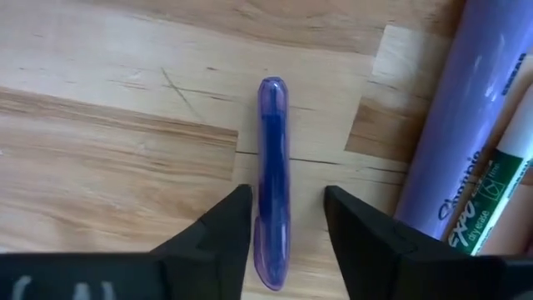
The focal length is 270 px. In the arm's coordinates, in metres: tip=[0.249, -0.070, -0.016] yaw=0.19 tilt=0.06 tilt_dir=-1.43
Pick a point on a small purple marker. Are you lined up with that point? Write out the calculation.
Small purple marker: pixel (271, 174)
Going straight down, the gripper lands at: (293, 199)
Gap right in the picture: about -0.009 m
Gap up in the picture: about 0.019 m
Picture right, in the arm's axes = (cos(yaw), sin(yaw)) = (cos(0.19), sin(0.19)) = (0.982, 0.189)
Picture up, in the arm's axes = (-sin(yaw), cos(yaw)) = (-0.189, 0.982)
Move = gap right * picture right + gap up * picture up = -0.009 * (0.982, 0.189) + 0.019 * (-0.189, 0.982) = (-0.012, 0.017) m
Goal = tip + move = (0.249, -0.070) + (-0.012, 0.017) = (0.237, -0.053) m
Length of the move = sqrt((-0.012)^2 + 0.017^2) = 0.021 m
Lined up (within 0.02 m)? 0.021 >= 0.02, so no
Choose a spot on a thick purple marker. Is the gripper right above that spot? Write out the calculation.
Thick purple marker: pixel (461, 125)
Going straight down, the gripper lands at: (293, 199)
Gap right in the picture: about 0.049 m
Gap up in the picture: about 0.036 m
Picture right, in the arm's axes = (cos(yaw), sin(yaw)) = (cos(0.19), sin(0.19)) = (0.982, 0.189)
Picture up, in the arm's axes = (-sin(yaw), cos(yaw)) = (-0.189, 0.982)
Move = gap right * picture right + gap up * picture up = 0.049 * (0.982, 0.189) + 0.036 * (-0.189, 0.982) = (0.041, 0.045) m
Goal = tip + move = (0.249, -0.070) + (0.041, 0.045) = (0.290, -0.025) m
Length of the move = sqrt(0.041^2 + 0.045^2) = 0.061 m
Lined up (within 0.02 m)? 0.061 >= 0.02, so no
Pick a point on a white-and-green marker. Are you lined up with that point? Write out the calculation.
White-and-green marker: pixel (500, 196)
Going straight down, the gripper lands at: (293, 199)
Gap right in the picture: about 0.071 m
Gap up in the picture: about 0.010 m
Picture right, in the arm's axes = (cos(yaw), sin(yaw)) = (cos(0.19), sin(0.19)) = (0.982, 0.189)
Picture up, in the arm's axes = (-sin(yaw), cos(yaw)) = (-0.189, 0.982)
Move = gap right * picture right + gap up * picture up = 0.071 * (0.982, 0.189) + 0.010 * (-0.189, 0.982) = (0.068, 0.023) m
Goal = tip + move = (0.249, -0.070) + (0.068, 0.023) = (0.317, -0.047) m
Length of the move = sqrt(0.068^2 + 0.023^2) = 0.072 m
Lined up (within 0.02 m)? 0.072 >= 0.02, so no
